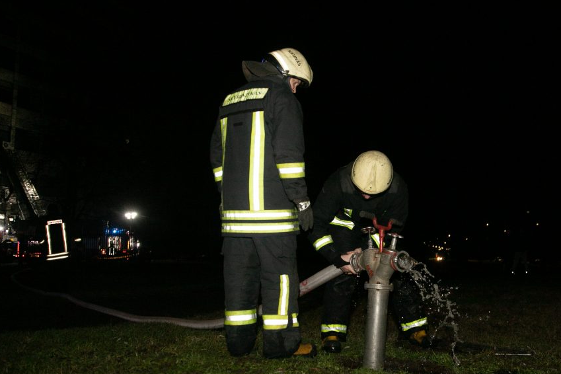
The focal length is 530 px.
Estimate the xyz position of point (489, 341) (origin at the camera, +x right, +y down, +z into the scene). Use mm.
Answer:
(2061, 1522, 5140)

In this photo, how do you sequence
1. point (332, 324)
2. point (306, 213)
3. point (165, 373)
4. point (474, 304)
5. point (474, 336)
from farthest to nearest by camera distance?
point (474, 304) → point (474, 336) → point (332, 324) → point (306, 213) → point (165, 373)

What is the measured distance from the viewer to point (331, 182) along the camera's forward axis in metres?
4.73

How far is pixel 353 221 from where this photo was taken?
492 centimetres

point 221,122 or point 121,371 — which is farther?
point 221,122

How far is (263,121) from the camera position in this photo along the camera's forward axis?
378cm

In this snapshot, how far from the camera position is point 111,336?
4.16 m

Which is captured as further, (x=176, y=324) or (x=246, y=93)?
(x=176, y=324)

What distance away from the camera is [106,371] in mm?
3108

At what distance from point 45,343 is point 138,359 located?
0.87 meters

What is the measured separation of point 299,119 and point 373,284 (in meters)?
1.27

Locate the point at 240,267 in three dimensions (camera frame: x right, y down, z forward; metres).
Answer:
(-0.28, 0.58, 3.76)

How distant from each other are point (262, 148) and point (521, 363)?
102 inches

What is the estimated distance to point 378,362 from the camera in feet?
11.7

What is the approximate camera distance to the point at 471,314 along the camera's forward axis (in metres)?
7.26

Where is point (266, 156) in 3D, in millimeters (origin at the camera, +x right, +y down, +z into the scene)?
(-98, -214, 3750)

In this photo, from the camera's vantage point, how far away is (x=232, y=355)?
370cm

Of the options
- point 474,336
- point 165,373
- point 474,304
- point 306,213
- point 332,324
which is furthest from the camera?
point 474,304

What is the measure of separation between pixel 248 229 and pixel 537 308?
20.1ft

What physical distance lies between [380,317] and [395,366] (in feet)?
1.78

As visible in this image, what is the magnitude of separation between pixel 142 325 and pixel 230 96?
2.29 meters

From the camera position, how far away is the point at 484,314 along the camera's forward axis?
7.28 m

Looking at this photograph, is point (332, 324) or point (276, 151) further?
point (332, 324)
